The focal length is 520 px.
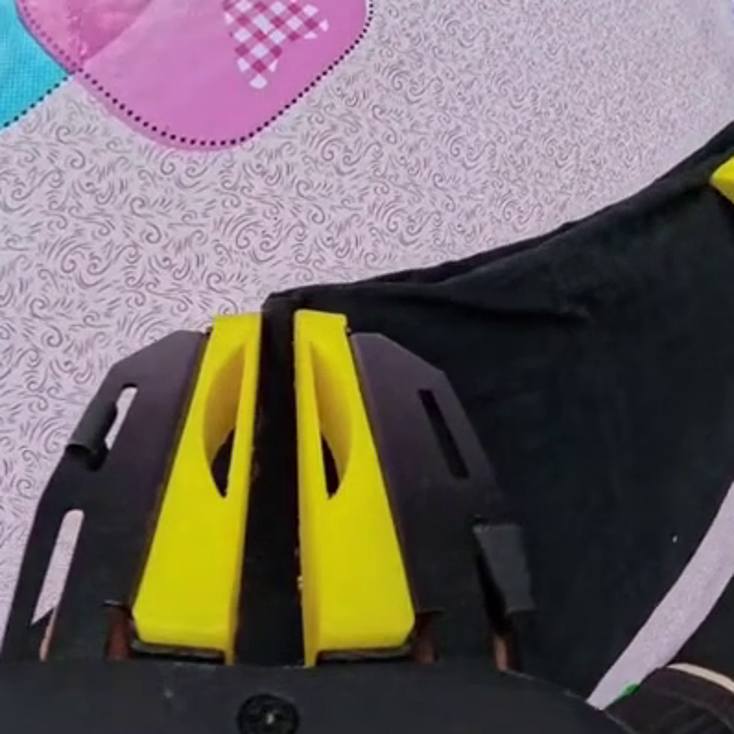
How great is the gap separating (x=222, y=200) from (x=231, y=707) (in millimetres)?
211

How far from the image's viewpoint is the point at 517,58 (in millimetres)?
300

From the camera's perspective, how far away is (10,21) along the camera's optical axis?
168 mm

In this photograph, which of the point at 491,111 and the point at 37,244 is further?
the point at 491,111

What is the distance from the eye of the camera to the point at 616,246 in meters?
0.33

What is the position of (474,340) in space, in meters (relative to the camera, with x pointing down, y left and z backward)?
(-0.014, -0.057, -0.275)

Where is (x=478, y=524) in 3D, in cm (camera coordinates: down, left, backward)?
(2.5, -1.8, -8.1)

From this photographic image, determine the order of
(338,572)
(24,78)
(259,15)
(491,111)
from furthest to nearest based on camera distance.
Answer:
(491,111) > (259,15) > (24,78) > (338,572)

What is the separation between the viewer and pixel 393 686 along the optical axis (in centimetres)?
5.4

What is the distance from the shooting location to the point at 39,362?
18.8 cm

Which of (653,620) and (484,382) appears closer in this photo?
(484,382)

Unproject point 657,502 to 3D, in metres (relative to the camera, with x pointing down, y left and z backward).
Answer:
(0.103, -0.224, -0.366)

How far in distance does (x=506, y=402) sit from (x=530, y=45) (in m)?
0.23

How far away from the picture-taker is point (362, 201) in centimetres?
25.2

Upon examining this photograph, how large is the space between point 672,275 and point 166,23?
379 millimetres

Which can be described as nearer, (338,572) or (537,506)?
(338,572)

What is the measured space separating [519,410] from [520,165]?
145mm

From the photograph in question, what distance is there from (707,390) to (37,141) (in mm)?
490

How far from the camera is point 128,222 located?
202 mm

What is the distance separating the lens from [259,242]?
0.752 feet

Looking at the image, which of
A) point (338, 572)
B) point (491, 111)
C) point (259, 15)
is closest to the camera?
point (338, 572)

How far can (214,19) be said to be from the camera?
0.21m

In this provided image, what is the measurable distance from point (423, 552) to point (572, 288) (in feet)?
0.89
